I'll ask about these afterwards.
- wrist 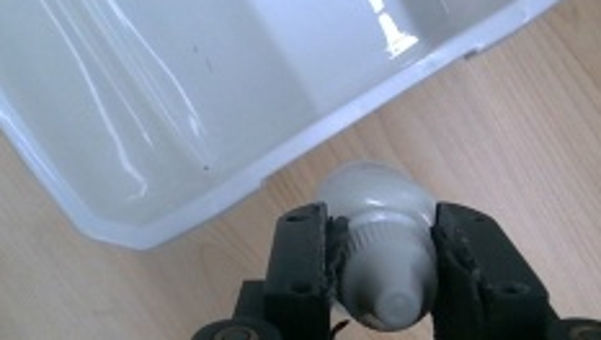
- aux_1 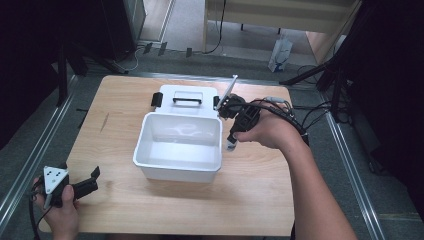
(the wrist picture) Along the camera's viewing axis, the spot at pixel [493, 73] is 28 cm out.
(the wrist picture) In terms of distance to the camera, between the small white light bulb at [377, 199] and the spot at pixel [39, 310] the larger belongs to the spot at pixel [39, 310].
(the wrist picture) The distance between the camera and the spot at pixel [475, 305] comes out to 8 cm.
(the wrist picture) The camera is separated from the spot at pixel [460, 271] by 9 cm.
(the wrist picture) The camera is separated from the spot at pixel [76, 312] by 30 cm.
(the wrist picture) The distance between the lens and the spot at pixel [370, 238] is 10 cm.
